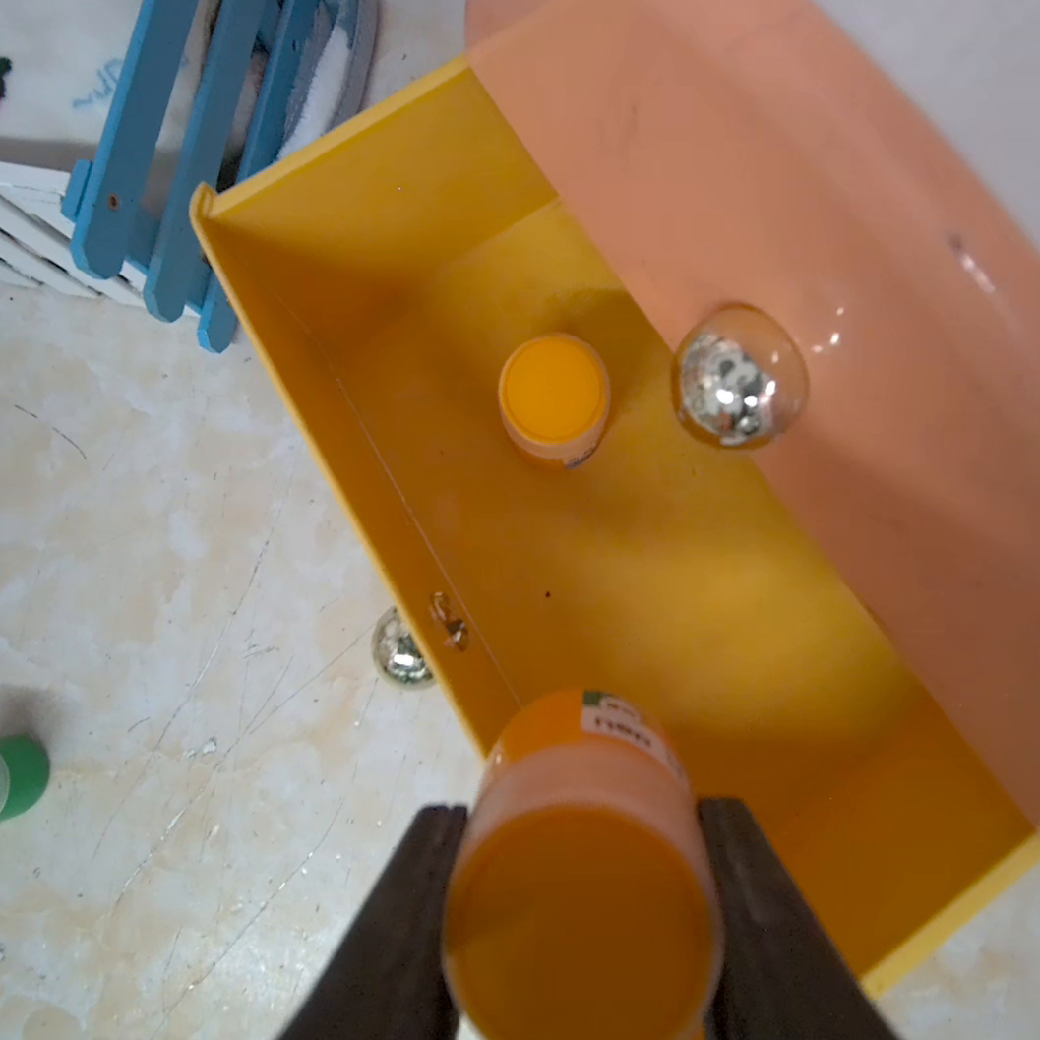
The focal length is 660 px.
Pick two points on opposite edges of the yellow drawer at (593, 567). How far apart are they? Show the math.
Physical span ~ 22.0 cm
Edges: (289, 157), (897, 977)
Apparent span = sqrt((897 - 289)**2 + (977 - 157)**2) = 1021 px
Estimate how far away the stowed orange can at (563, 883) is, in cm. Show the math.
Physical span ~ 2.8 cm
Edges: (450, 883), (713, 883)
Apparent span = 713 - 450 = 263 px
Distance from the camera = focal length * physical span / apparent span = 660 * 2.8 / 263 = 7.0 cm
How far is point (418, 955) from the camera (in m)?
0.07
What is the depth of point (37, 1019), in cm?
28.6
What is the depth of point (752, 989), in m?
0.07
